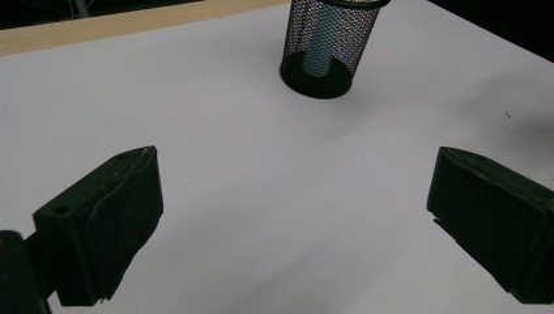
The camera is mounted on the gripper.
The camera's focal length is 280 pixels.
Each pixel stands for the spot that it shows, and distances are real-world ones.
Pixel (485, 84) and pixel (323, 141) sit about 26.2 centimeters from each other.
Weighing pixel (135, 301) against pixel (29, 32) for camera distance, the nearer is pixel (135, 301).
The distance from the camera to pixel (323, 141) is 26.0 centimeters.
The estimated distance from pixel (247, 121) to pixel (3, 198) is 18.3 centimeters.
